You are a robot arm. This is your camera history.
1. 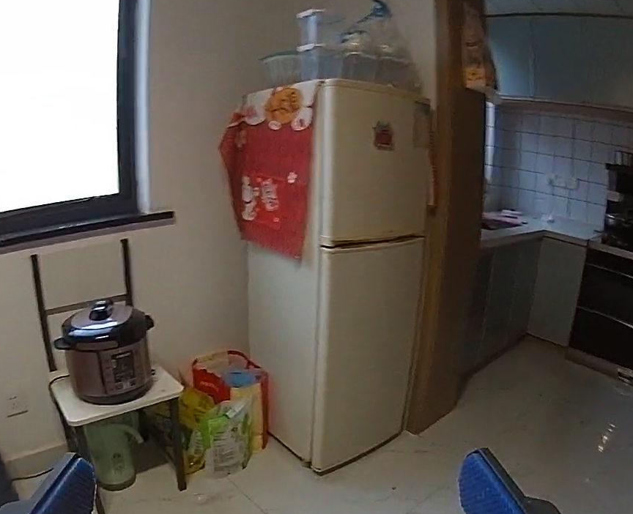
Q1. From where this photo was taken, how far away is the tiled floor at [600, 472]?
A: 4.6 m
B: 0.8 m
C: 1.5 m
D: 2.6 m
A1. C

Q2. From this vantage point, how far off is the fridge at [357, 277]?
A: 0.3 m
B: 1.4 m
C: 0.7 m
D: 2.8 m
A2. B

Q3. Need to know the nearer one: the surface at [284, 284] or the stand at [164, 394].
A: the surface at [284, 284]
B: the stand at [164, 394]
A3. B

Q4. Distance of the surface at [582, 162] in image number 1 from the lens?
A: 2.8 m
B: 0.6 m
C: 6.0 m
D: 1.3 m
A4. A

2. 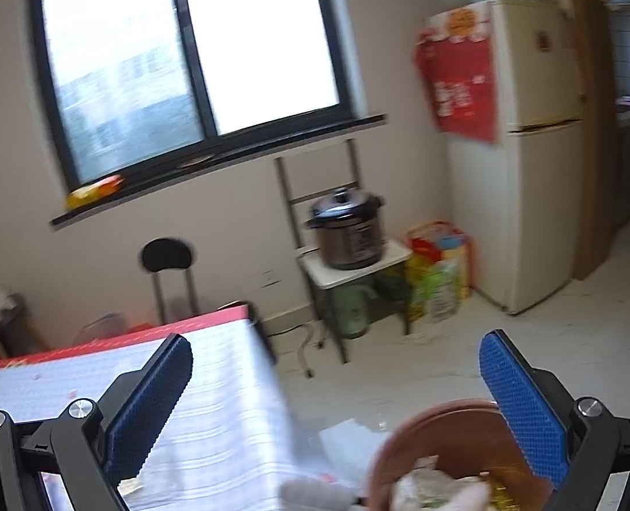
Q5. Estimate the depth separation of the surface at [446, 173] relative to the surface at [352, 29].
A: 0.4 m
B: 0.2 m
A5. A

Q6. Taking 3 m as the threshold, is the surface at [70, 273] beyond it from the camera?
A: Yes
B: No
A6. B

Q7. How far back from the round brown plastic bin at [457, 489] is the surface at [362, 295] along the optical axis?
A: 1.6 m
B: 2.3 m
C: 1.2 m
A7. C

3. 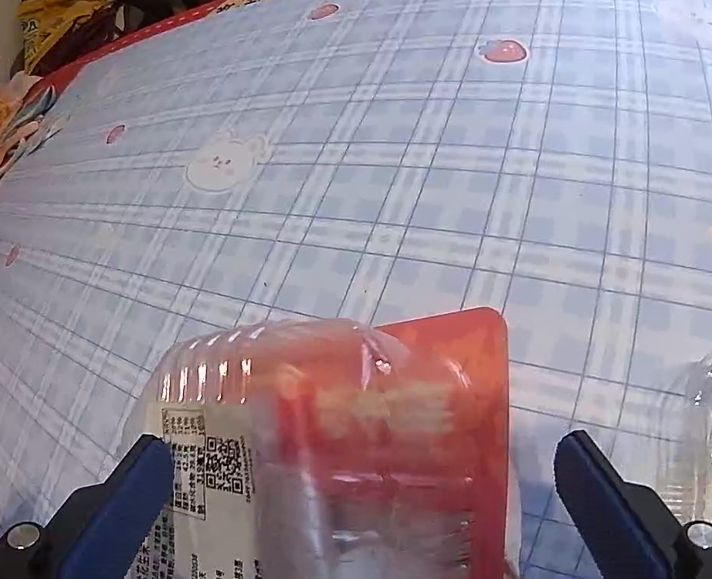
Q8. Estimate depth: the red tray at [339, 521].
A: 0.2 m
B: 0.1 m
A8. B

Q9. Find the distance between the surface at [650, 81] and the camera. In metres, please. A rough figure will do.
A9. 0.2 m

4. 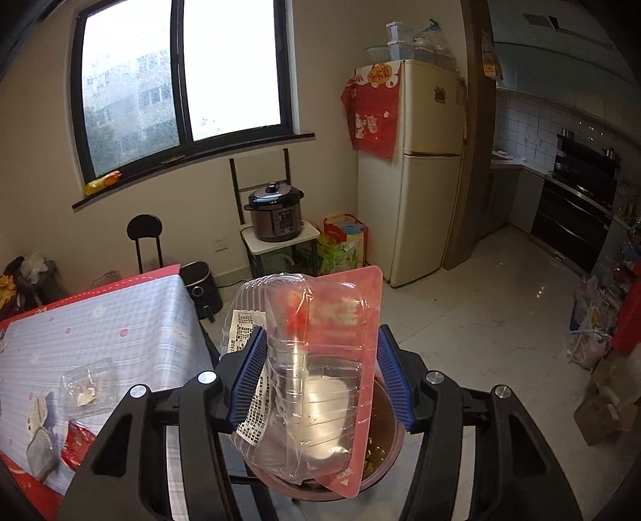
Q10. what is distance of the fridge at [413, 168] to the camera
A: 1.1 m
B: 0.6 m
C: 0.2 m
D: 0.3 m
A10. A

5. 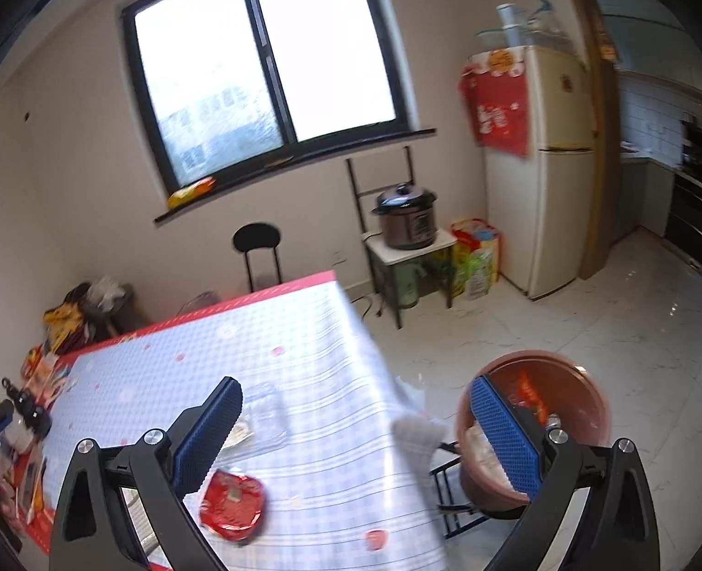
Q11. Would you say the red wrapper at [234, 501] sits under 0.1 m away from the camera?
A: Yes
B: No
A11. B

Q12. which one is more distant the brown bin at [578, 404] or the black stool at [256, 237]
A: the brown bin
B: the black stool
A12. B

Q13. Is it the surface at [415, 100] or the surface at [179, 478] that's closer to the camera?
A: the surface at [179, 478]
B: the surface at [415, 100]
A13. A

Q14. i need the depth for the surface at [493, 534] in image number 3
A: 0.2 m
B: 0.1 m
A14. B

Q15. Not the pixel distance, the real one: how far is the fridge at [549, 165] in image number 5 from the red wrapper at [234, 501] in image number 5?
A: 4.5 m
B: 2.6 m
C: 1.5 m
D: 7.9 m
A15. C

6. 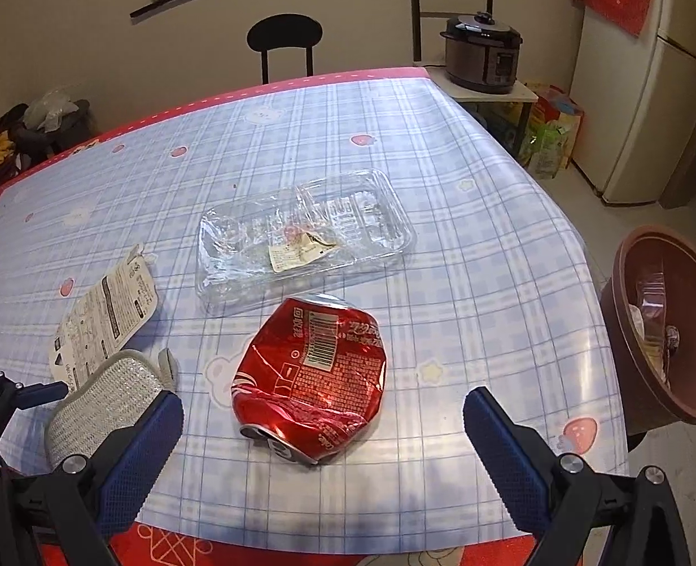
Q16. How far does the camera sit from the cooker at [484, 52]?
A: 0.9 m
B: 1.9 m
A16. A

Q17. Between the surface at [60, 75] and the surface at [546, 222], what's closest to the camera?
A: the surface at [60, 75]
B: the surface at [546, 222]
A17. B

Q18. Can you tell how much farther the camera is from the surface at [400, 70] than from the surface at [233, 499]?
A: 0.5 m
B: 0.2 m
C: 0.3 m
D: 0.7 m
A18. C

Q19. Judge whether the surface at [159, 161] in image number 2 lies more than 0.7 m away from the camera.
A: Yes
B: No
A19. A

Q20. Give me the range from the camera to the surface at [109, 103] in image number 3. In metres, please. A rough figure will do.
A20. 0.4 m

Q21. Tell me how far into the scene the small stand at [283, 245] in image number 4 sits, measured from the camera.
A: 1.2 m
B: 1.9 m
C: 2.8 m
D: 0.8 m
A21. A

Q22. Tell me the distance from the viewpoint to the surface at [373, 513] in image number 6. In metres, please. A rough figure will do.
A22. 0.2 m

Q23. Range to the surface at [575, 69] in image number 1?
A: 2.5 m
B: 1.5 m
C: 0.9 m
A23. A

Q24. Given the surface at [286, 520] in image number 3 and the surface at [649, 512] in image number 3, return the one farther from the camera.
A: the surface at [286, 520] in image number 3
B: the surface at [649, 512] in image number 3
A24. A

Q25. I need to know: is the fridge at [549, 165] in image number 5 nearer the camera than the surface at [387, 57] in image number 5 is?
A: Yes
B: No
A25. A

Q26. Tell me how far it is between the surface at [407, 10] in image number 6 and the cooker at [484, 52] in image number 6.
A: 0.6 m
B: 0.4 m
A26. B

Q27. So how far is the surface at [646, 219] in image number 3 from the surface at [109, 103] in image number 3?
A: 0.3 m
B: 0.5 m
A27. B

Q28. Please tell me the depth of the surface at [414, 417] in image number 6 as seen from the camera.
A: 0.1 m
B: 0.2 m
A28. B

